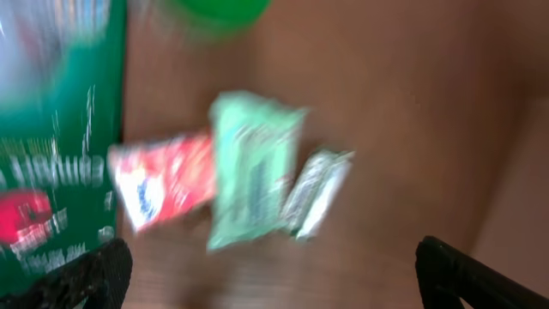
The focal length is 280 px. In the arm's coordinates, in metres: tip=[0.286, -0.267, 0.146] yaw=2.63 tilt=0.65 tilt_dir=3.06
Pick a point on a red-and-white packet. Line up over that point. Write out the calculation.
Red-and-white packet: pixel (163, 172)
Spot straight below the gripper: (170, 169)
Error right in the picture ≈ -0.005 m
Error up in the picture ≈ -0.002 m
Picture right, in the arm's axes = (cos(yaw), sin(yaw)) = (cos(2.63), sin(2.63)) = (-0.872, 0.490)
Picture up, in the arm's axes = (-sin(yaw), cos(yaw)) = (-0.490, -0.872)
Move = error right × picture right + error up × picture up = -0.005 × (-0.872, 0.490) + (-0.002) × (-0.490, -0.872) = (0.005, -0.001) m
Target = tip + move = (0.286, -0.267) + (0.005, -0.001) = (0.291, -0.268) m
Length of the move = √(0.005² + (-0.001)²) = 0.005 m
Lined up already (within 0.02 m)? 0.005 < 0.02, so yes
